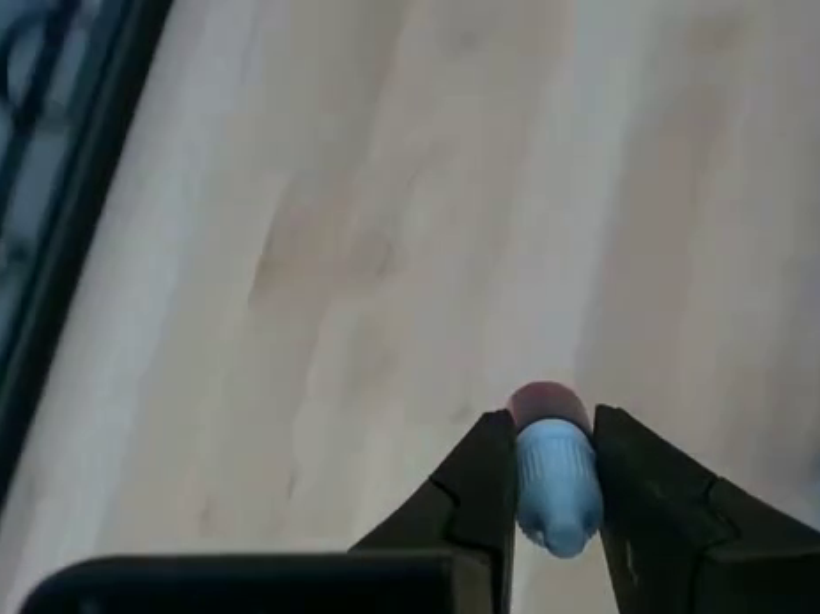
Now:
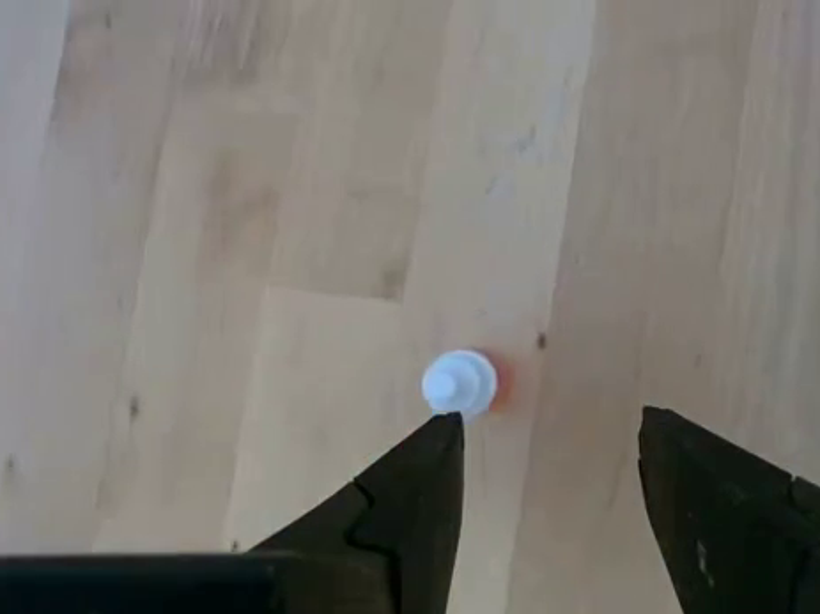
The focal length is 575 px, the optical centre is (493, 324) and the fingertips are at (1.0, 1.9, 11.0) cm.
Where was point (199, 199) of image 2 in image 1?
[346, 351]
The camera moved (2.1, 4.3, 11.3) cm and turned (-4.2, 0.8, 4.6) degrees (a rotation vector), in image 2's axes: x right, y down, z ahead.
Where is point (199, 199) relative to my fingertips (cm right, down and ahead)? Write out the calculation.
Same point in image 1: (346, 351)
Lens distortion: small
Corrected for the turn = (346, 351) rotated by (4.2, -0.8, -4.6) degrees = (339, 321)
Shift in x = 339 - 199 = 140 px
Pixels from centre = 339 - 493 = -154 px
Depth = (focal length * move right - pixels from centre * move ahead) / shift = (575 * 2.1 - (-154) * 11.3) / 140 = (1207.5 - (-1740.2)) / 140 = 2947.7 / 140 = 21.1 cm
Right of the camera ~ -10.9 cm
Down from the camera ~ -4.7 cm
From the fingertips = (right, down, depth) - fingertips = (-10.9, -4.7, 21.1) - (1.0, 1.9, 11.0) = (-11.9, -6.6, 10.1) cm
Would closing now pinch that exact spot? no
